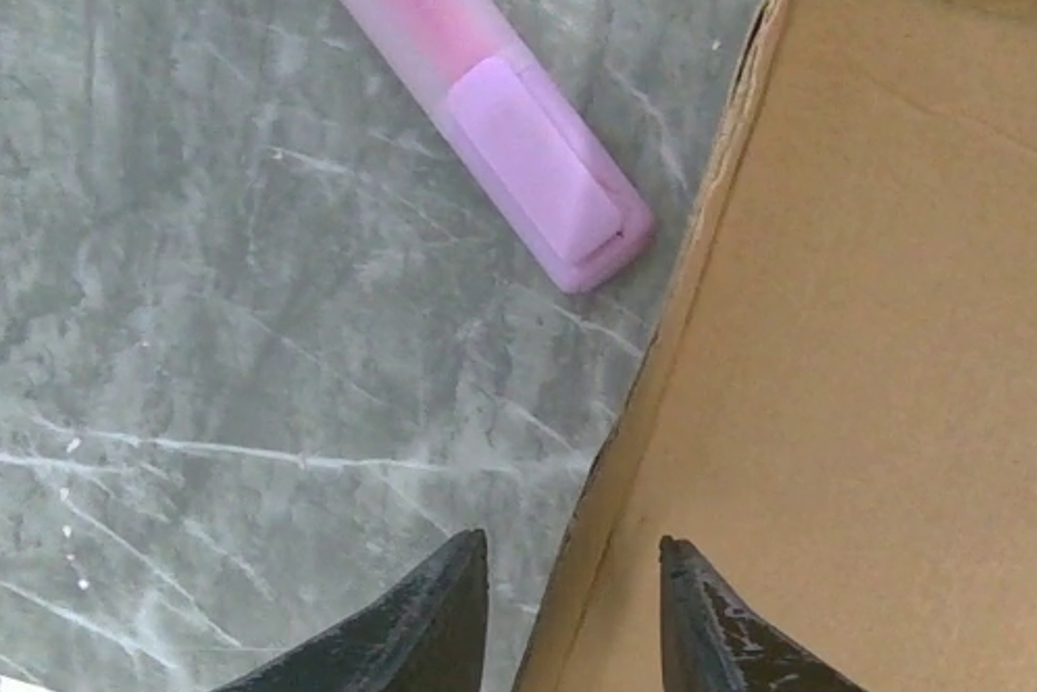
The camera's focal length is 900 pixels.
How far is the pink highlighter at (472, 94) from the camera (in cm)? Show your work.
Actual size ≈ 2.3 cm
Endpoints: (435, 123), (530, 51)
Size in pixels = √((530 - 435)² + (123 - 51)²) = 119 px
Depth = focal length × actual size / size in pixels = 900 × 2.3 / 119 = 17.4 cm
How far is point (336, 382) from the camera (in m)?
0.198
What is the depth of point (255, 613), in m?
0.209
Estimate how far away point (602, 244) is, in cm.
17.2
